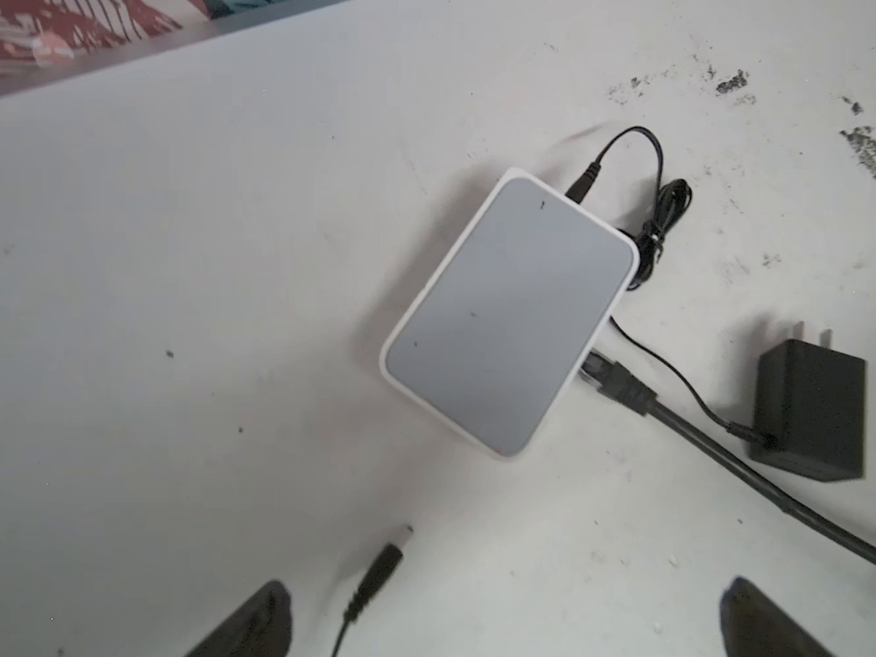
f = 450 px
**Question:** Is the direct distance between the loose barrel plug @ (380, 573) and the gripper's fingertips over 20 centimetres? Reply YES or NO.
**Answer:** NO

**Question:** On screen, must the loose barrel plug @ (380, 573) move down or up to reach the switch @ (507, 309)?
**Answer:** up

